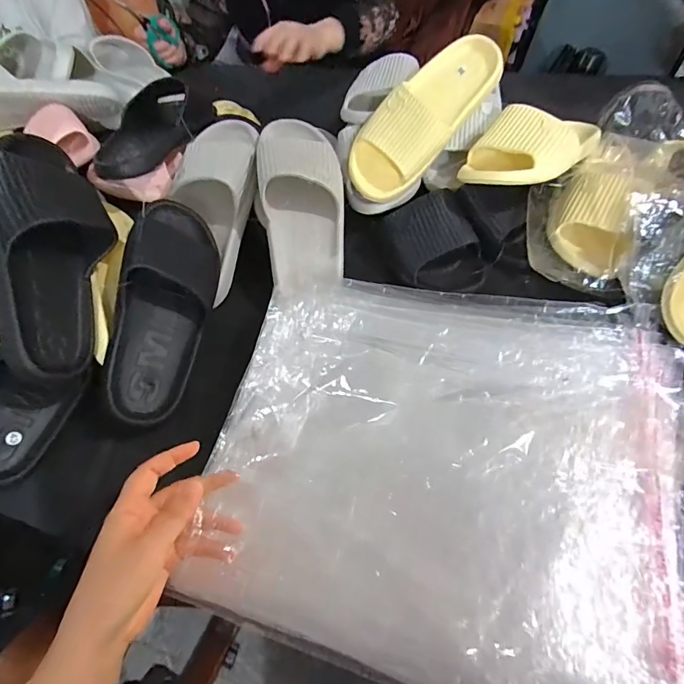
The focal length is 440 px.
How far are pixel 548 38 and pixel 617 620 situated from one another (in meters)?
1.435

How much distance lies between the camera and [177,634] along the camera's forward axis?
3.512 feet

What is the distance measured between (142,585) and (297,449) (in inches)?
6.09

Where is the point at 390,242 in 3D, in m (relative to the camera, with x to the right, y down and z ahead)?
(0.063, -0.129, 0.571)

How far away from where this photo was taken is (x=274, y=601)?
337mm

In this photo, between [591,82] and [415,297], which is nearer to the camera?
[415,297]

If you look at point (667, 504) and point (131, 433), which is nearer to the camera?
point (667, 504)

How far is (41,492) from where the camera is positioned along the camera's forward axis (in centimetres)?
48.1

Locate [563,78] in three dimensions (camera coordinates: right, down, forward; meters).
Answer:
(0.613, -0.729, 1.214)

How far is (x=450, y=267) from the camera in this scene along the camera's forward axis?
1.867 feet

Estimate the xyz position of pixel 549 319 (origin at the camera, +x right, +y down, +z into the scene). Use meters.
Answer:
(0.209, -0.022, 0.443)

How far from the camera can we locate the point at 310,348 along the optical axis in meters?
0.452

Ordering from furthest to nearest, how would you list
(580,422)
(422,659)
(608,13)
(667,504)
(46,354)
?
1. (608,13)
2. (46,354)
3. (580,422)
4. (667,504)
5. (422,659)

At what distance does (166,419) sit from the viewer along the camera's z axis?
48.6 centimetres

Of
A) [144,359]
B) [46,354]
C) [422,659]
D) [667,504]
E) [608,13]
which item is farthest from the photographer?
[608,13]

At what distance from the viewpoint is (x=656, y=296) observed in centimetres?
44.6

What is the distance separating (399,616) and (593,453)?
20.9 centimetres

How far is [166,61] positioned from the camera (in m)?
0.934

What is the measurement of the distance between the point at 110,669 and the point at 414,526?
0.235m

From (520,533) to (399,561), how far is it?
0.100 meters

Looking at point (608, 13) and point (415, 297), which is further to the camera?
point (608, 13)

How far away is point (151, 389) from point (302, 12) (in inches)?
38.75

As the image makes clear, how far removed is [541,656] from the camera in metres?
0.297
